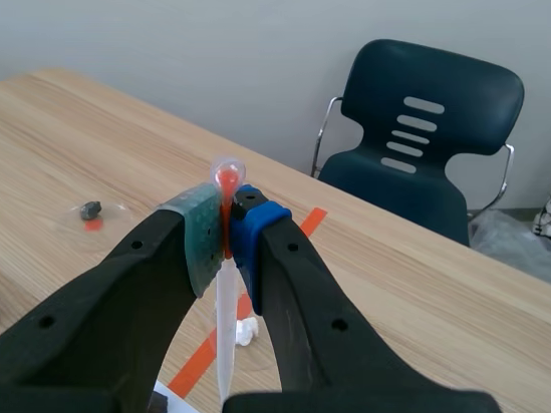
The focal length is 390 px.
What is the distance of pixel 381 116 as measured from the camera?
110.1 cm

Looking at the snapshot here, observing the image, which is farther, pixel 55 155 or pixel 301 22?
pixel 301 22

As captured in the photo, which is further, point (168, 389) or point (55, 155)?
point (55, 155)

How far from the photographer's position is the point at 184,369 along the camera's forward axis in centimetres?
38.0

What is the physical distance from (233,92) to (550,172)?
1297mm

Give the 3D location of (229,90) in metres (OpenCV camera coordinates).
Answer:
(-0.137, -0.342, 1.144)

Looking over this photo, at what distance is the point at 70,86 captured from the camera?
2.462 ft

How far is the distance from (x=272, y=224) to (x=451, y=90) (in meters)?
1.046

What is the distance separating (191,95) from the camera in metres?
1.141

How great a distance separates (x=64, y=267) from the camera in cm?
44.3

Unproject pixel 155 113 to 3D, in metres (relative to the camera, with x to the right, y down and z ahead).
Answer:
(-0.225, -0.173, 0.719)

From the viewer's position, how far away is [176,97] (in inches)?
44.77

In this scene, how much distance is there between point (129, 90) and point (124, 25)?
186 millimetres

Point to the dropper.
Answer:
[226,326]

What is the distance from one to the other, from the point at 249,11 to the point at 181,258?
1043 mm

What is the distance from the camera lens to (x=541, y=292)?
52.7cm

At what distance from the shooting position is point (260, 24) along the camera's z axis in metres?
1.026

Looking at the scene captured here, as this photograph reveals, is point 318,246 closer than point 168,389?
No
